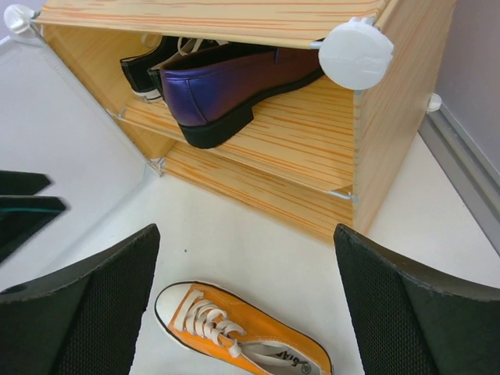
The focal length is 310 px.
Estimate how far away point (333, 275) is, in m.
0.406
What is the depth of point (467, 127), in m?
0.481
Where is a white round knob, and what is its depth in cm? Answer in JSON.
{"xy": [356, 54], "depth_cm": 14.9}
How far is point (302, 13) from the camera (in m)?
0.191
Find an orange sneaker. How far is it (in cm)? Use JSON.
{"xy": [233, 331], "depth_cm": 34.1}
